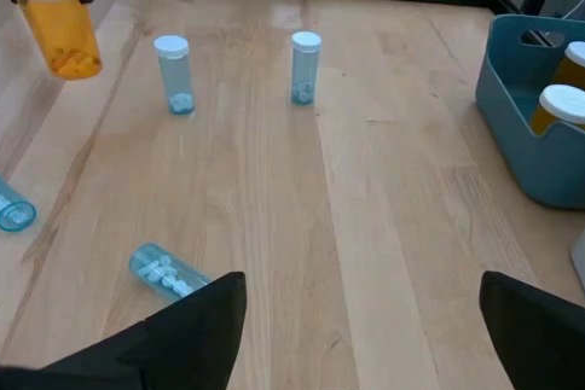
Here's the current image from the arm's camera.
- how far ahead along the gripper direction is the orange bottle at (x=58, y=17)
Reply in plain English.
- Approx. 8.3 in.
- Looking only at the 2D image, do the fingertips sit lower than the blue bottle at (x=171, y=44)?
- Yes.
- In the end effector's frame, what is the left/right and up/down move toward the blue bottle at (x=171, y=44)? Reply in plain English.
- Aligning the claw with the blue bottle at (x=171, y=44) in the gripper frame takes 5.3 in to the left and 3.1 in up.
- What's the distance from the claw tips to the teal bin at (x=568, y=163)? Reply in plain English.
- Close to 9.7 in.
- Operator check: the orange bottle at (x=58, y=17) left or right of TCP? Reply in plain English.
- Pretty sure it's left.
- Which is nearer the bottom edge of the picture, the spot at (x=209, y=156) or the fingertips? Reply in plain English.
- The fingertips are nearer the bottom of the picture than the spot at (x=209, y=156).
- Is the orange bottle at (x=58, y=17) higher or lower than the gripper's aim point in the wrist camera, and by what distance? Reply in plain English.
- A correction of 3.7 in up.
